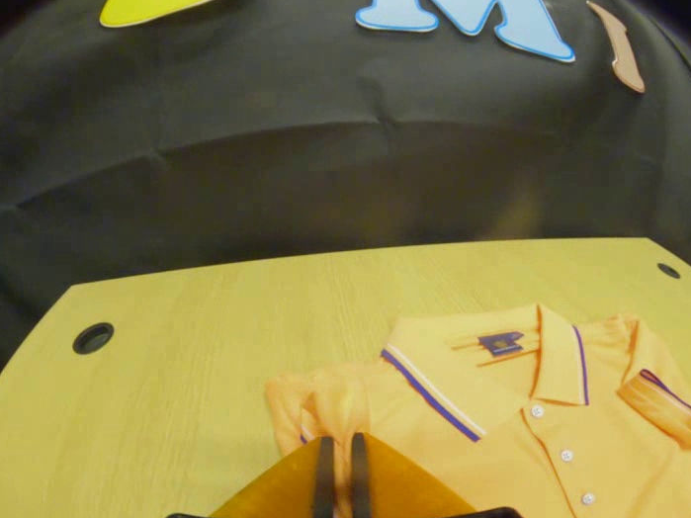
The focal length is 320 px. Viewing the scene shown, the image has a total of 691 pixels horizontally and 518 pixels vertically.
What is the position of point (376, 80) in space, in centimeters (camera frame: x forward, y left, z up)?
(37.7, -4.3, 28.7)

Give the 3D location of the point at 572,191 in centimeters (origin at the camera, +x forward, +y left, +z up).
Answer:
(45.7, -41.2, 15.6)

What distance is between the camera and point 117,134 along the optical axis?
1.149ft

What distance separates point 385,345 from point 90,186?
1.651ft

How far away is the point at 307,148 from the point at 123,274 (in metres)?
0.376

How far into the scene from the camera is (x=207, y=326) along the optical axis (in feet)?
0.955

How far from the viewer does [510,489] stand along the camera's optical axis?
0.120 meters

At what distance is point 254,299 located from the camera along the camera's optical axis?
33.6 centimetres

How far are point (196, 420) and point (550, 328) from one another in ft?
1.042

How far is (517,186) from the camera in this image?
0.452 metres

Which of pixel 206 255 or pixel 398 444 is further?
pixel 206 255

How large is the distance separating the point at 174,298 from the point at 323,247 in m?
0.230

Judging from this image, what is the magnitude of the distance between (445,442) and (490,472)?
0.130 feet

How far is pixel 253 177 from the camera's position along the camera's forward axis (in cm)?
42.0

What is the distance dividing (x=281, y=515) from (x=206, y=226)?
44.4 centimetres

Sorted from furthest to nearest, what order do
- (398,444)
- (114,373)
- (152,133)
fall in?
(152,133) > (114,373) > (398,444)

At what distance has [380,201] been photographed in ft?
1.483

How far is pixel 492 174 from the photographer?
0.443 metres

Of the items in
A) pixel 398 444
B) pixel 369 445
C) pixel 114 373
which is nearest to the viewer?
pixel 369 445

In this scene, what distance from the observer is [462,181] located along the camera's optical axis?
1.460 feet

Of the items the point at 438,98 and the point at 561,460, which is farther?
the point at 438,98

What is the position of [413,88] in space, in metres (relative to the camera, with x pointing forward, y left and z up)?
(0.384, -0.096, 0.280)

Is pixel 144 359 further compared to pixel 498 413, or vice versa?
pixel 144 359
